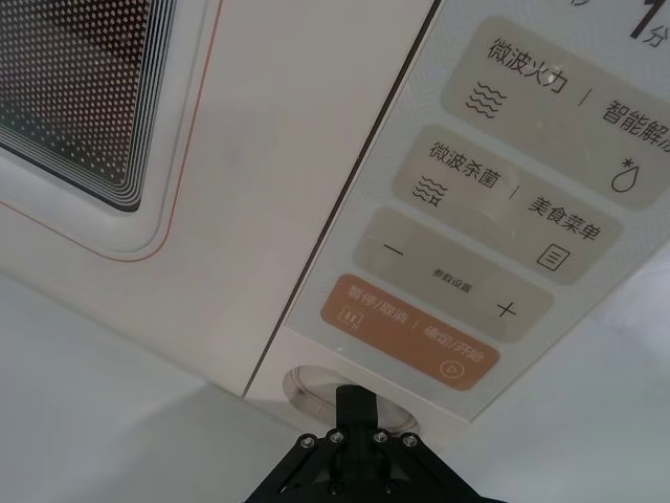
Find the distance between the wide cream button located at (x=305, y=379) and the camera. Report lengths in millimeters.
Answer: The camera is 164mm from the wide cream button located at (x=305, y=379).
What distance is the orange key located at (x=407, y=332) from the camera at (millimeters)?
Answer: Looks like 139mm.
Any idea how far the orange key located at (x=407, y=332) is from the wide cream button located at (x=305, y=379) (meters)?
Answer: It's about 0.050m.
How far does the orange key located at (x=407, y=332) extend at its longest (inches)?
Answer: I make the orange key located at (x=407, y=332) about 2.3in.
